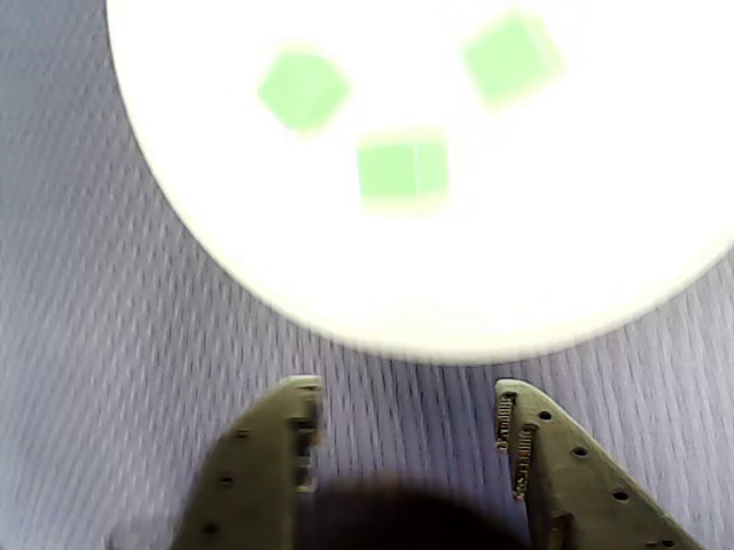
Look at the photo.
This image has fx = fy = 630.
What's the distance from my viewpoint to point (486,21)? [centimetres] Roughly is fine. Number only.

19

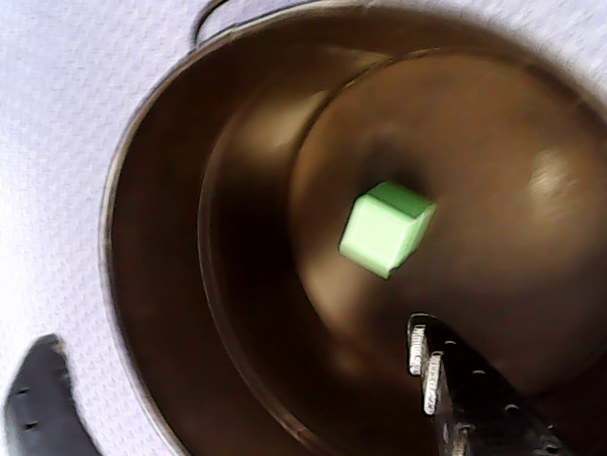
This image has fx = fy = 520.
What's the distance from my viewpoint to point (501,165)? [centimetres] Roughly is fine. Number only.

17

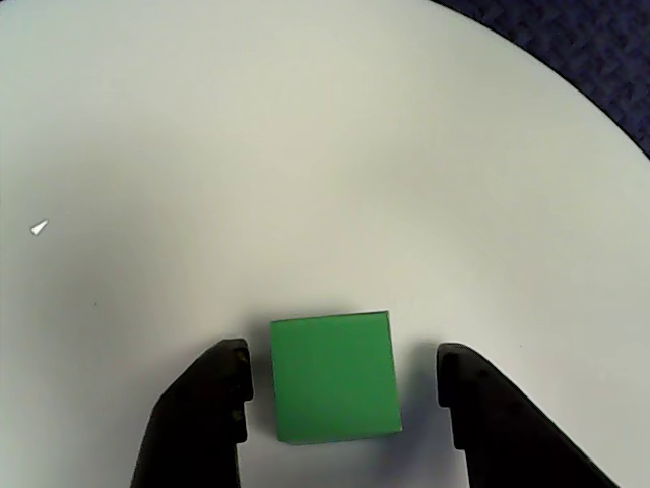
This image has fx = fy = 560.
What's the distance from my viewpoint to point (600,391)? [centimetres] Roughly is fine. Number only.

11

